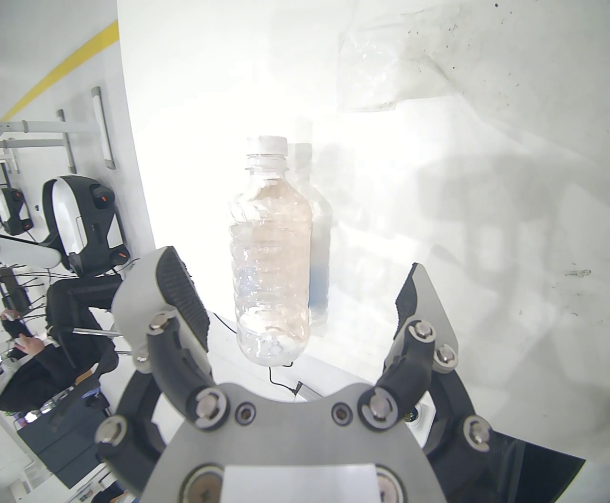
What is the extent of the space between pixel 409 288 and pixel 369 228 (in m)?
0.074

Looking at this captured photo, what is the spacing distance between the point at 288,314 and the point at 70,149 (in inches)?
95.46

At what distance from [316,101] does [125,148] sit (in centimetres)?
159.3

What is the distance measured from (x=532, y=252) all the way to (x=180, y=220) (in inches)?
13.00

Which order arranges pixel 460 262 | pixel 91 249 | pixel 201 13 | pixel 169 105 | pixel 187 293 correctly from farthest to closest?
pixel 91 249 → pixel 169 105 → pixel 201 13 → pixel 460 262 → pixel 187 293

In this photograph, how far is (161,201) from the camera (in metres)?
0.291

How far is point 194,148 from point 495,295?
289 mm

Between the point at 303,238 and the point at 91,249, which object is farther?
the point at 91,249

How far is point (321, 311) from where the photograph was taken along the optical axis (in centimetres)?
22.0

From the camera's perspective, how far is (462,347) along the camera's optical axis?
165mm

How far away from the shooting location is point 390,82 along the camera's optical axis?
0.136 m

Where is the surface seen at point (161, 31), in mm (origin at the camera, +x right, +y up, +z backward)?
(-134, 220, -206)

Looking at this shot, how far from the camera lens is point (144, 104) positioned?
25.0 centimetres

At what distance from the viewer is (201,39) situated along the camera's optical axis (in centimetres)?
18.9

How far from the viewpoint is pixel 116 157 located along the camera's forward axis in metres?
1.351

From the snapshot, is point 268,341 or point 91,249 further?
point 91,249

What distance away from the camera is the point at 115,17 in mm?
1005

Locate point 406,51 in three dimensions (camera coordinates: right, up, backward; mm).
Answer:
(64, 119, -126)

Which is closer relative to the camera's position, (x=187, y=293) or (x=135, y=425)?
(x=135, y=425)

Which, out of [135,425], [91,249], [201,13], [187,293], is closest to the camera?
[135,425]

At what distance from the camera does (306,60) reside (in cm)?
15.5

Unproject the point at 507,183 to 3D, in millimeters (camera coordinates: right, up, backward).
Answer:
(121, 40, -124)

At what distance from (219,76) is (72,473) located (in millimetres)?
5098
